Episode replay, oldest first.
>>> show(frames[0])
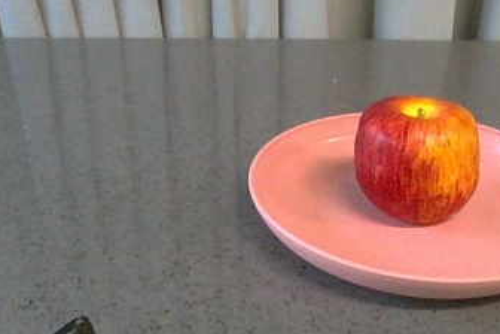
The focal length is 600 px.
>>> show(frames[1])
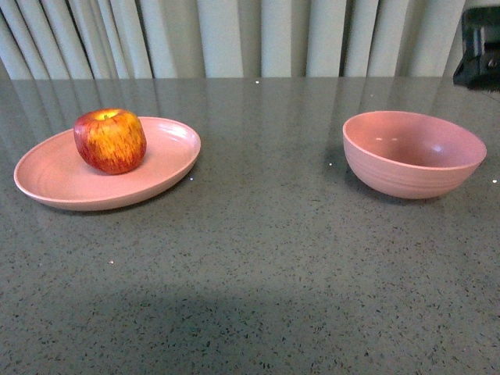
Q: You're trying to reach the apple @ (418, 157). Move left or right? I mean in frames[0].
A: right
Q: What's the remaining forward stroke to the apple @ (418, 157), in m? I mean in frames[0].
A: 0.196 meters
